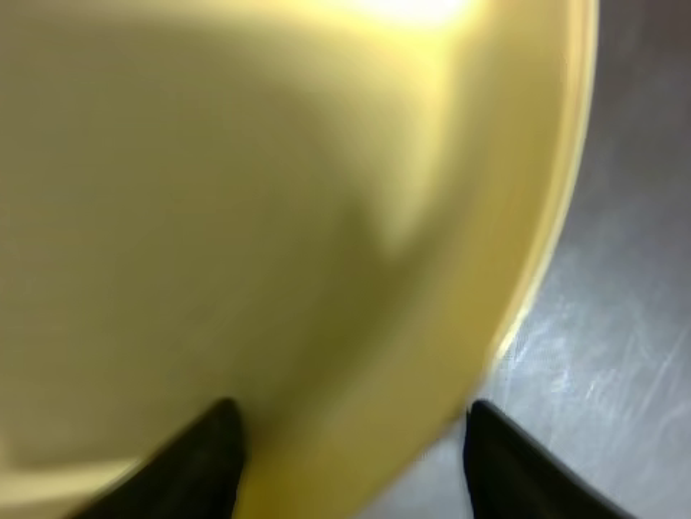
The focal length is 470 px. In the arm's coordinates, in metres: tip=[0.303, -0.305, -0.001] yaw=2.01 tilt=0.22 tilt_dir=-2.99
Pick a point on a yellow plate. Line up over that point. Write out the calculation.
Yellow plate: pixel (226, 193)
Spot straight below the gripper: (341, 406)
Gap right in the image ≈ -0.023 m
Gap up in the image ≈ 0.046 m
Image right, in the arm's axes = (cos(yaw), sin(yaw)) = (cos(2.01), sin(2.01)) = (-0.425, 0.905)
Image up, in the arm's axes = (-sin(yaw), cos(yaw)) = (-0.905, -0.425)
Move = gap right · image right + gap up · image up = -0.023 · (-0.425, 0.905) + 0.046 · (-0.905, -0.425) = (-0.032, -0.040) m
Target = tip + move = (0.303, -0.305) + (-0.032, -0.040) = (0.271, -0.345) m
Distance to move = √((-0.032)² + (-0.040)²) = 0.051 m
Lined up already (within 0.02 m)? 0.051 ≥ 0.02, so no
